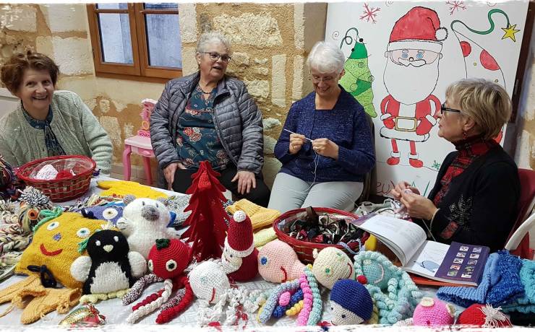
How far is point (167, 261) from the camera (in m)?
1.14
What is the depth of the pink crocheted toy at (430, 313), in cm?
95.0
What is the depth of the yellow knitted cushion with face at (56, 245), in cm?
115.7
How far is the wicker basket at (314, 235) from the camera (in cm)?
120.3
